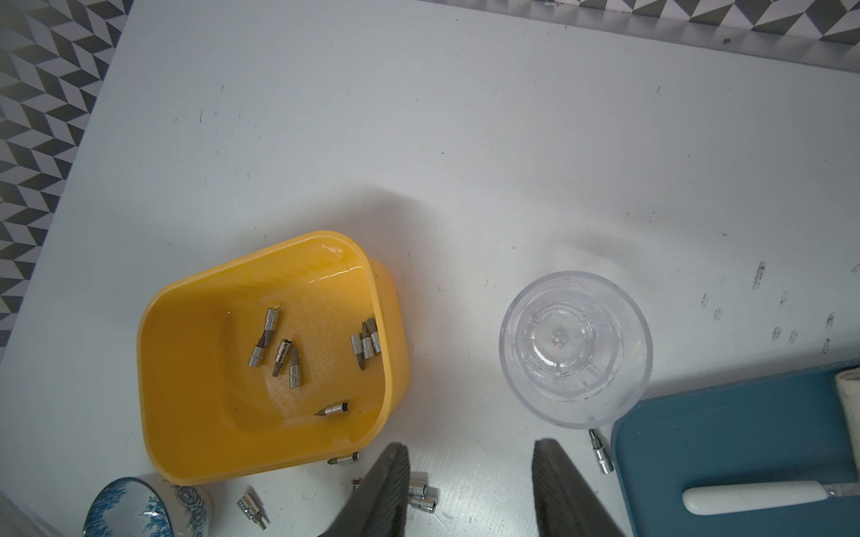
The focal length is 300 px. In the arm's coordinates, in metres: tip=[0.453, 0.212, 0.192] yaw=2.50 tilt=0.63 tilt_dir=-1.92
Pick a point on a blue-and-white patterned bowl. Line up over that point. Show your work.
Blue-and-white patterned bowl: pixel (144, 506)
Spot straight below the gripper: (490, 366)
Gap right in the picture ≈ -0.328 m
Gap up in the picture ≈ -0.128 m
Picture right, in the arm's axes = (cos(yaw), sin(yaw)) = (cos(2.50), sin(2.50)) = (-0.801, 0.598)
Picture up, in the arm's axes = (-sin(yaw), cos(yaw)) = (-0.598, -0.801)
Move = gap right × picture right + gap up × picture up = -0.328 × (-0.801, 0.598) + (-0.128) × (-0.598, -0.801) = (0.339, -0.094) m
Goal = tip + move = (0.453, 0.212) + (0.339, -0.094) = (0.792, 0.118) m
Distance to move = √(0.339² + (-0.094)²) = 0.352 m
Lined up to begin with (within 0.02 m)? 0.352 ≥ 0.02, so no
